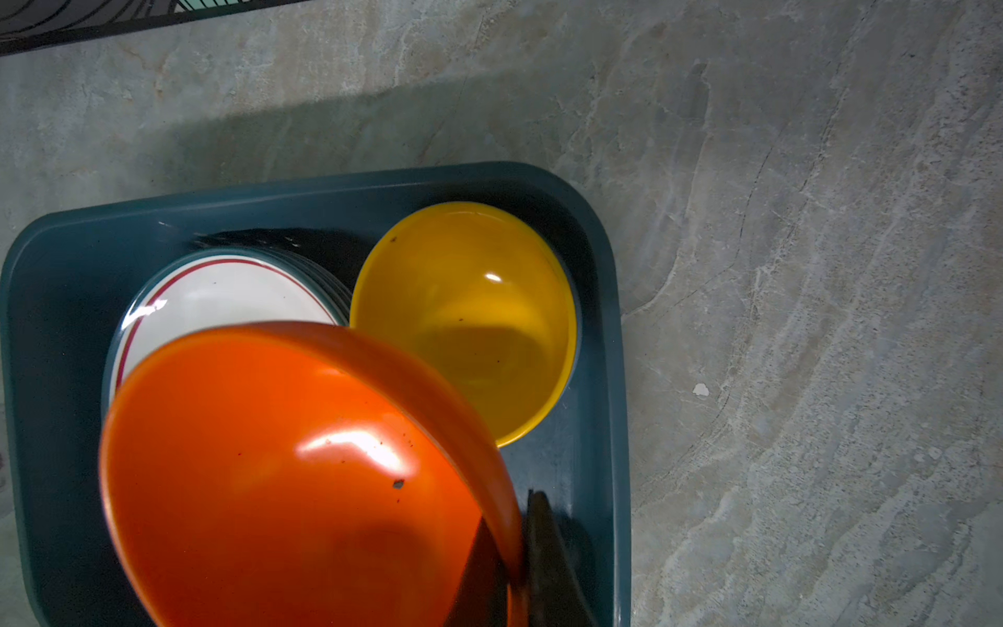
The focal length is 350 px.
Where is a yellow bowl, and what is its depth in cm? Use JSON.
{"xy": [465, 297], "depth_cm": 18.7}
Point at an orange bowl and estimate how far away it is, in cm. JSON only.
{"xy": [304, 475], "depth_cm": 11.6}
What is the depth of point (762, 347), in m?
0.205
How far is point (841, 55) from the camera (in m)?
0.193
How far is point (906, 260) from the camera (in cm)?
19.2
